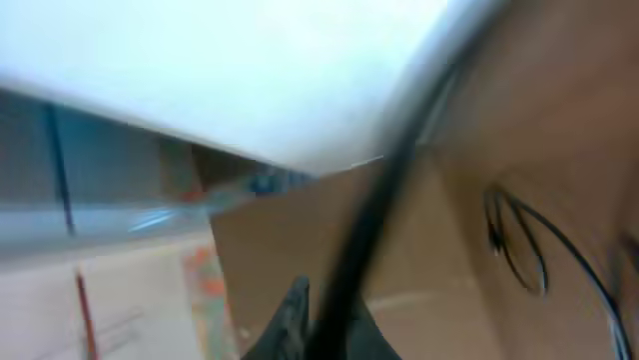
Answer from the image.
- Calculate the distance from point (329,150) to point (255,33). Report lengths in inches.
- roughly 19.1 in
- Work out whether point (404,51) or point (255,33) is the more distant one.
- point (404,51)
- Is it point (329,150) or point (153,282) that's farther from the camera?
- point (153,282)
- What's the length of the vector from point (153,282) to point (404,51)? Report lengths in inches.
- roughly 111.8 in
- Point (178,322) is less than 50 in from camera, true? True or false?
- false
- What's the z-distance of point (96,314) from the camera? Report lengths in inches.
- roughly 84.8 in
